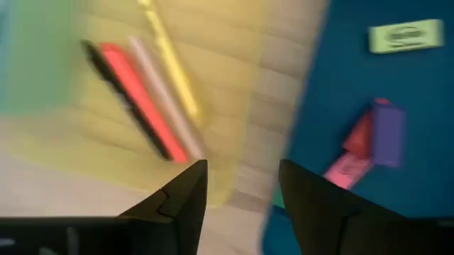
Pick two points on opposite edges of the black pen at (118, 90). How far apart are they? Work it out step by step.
Real size ≈ 14.9 cm
Opposite edges: (83, 40), (167, 159)
Apparent size = √((167 - 83)² + (159 - 40)²) = 146 px
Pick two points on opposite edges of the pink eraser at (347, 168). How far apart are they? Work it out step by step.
Real size ≈ 2.4 cm
Opposite edges: (338, 159), (358, 180)
Apparent size = √((358 - 338)² + (180 - 159)²) = 29 px
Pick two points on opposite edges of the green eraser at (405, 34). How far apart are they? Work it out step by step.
Real size ≈ 2.1 cm
Opposite edges: (404, 23), (408, 49)
Apparent size = √((408 - 404)² + (49 - 23)²) = 26 px
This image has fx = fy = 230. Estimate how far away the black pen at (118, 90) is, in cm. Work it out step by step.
Depth = focal length · real size / apparent size = 230 · 14.9 / 146 = 23.5 cm
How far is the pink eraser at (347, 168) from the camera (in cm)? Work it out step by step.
Depth = focal length · real size / apparent size = 230 · 2.4 / 29 = 19.0 cm
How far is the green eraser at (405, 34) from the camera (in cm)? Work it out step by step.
Depth = focal length · real size / apparent size = 230 · 2.1 / 26 = 18.6 cm
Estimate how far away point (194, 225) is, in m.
0.077
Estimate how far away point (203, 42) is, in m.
0.217
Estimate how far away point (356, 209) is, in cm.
6.2
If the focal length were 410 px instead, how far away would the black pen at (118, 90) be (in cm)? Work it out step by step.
Depth = focal length · real size / apparent size = 410 · 14.9 / 146 = 41.8 cm
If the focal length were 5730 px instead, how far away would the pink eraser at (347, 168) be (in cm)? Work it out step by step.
Depth = focal length · real size / apparent size = 5730 · 2.4 / 29 = 474.2 cm
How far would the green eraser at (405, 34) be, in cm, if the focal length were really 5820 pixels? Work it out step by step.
Depth = focal length · real size / apparent size = 5820 · 2.1 / 26 = 470.1 cm
